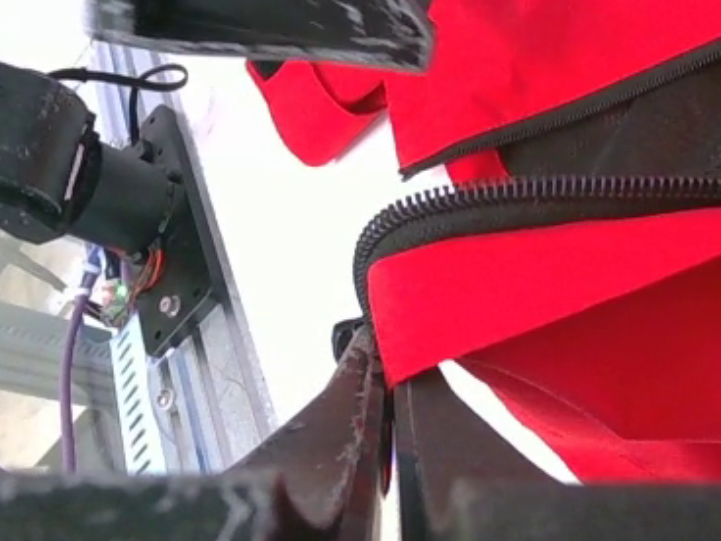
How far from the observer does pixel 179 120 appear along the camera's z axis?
56.3cm

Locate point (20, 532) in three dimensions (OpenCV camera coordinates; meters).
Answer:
(-0.015, 0.011, 0.034)

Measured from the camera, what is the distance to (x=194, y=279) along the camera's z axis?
1.520 ft

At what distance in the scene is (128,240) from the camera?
49.4cm

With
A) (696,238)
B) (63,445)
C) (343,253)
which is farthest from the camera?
(63,445)

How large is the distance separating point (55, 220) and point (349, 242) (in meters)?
0.182

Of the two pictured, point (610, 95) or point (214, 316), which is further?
point (214, 316)

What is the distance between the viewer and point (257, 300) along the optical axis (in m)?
0.425

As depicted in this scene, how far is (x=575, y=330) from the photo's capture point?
0.136 meters

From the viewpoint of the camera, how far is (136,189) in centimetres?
48.7

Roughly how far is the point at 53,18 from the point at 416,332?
2.319 feet

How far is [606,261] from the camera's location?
121mm

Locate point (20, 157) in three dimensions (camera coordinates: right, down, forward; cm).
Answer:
(-18.2, -6.1, 41.5)

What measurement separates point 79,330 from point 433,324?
492 mm

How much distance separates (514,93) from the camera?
0.316 m

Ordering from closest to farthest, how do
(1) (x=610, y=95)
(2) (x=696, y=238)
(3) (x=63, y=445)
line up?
(2) (x=696, y=238) < (1) (x=610, y=95) < (3) (x=63, y=445)

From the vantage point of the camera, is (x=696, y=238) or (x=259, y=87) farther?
(x=259, y=87)

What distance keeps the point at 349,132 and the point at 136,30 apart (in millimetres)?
221

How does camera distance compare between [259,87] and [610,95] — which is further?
[259,87]

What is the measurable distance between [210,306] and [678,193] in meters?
0.356

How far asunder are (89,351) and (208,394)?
157 mm

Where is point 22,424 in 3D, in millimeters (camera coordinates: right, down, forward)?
(-251, 114, 580)

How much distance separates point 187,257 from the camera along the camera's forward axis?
0.479 m
